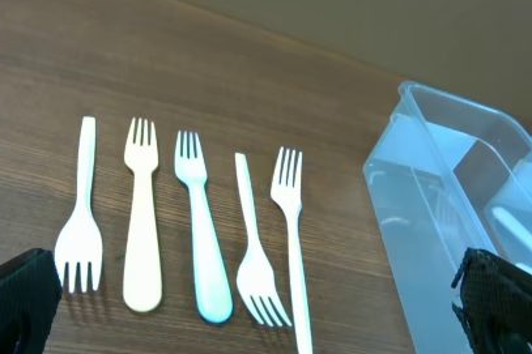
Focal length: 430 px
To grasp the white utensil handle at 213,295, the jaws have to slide left.
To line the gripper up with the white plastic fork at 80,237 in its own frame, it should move 11 centimetres left and 11 centimetres down.
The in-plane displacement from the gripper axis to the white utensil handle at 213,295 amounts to 3 centimetres left and 14 centimetres down.
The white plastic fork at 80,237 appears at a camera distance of 26 centimetres.
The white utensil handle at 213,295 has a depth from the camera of 26 centimetres.
